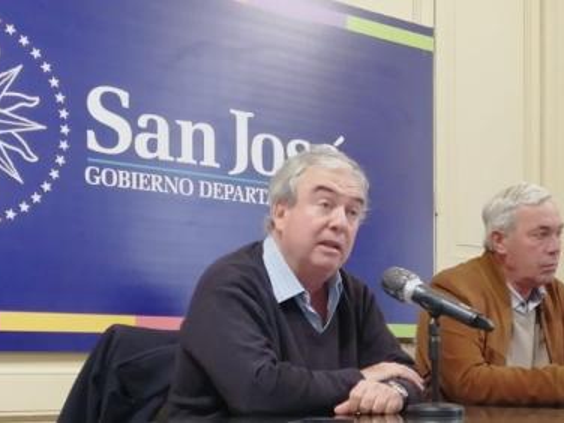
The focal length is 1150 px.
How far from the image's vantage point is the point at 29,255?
9.73 feet

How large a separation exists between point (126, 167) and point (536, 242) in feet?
3.68

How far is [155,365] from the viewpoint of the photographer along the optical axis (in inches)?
99.8

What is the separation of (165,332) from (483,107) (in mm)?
2001

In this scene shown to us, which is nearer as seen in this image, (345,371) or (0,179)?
(345,371)

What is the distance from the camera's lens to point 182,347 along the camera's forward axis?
2.14 meters

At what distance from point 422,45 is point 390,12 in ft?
0.52

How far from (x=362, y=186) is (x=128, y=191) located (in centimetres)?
99

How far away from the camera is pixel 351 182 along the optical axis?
2333 mm

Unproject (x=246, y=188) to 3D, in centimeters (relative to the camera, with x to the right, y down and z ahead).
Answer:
(-11, -7, 344)

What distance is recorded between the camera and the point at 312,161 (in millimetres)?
2337

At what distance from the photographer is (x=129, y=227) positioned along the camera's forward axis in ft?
10.4

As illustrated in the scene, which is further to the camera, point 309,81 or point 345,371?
point 309,81

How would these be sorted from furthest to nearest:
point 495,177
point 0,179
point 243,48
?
point 495,177 > point 243,48 > point 0,179

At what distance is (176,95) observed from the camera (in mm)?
3274

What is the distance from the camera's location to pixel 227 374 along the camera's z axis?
2026 mm

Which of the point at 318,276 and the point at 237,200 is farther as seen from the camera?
the point at 237,200

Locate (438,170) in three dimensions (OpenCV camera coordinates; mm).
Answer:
(550, -145, 4012)

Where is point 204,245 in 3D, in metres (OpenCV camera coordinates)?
(-0.22, 0.10, 3.31)

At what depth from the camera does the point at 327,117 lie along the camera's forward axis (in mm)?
3664

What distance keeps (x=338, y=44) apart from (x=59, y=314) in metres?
1.31

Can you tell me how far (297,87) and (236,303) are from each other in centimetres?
159

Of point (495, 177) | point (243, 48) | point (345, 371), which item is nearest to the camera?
point (345, 371)
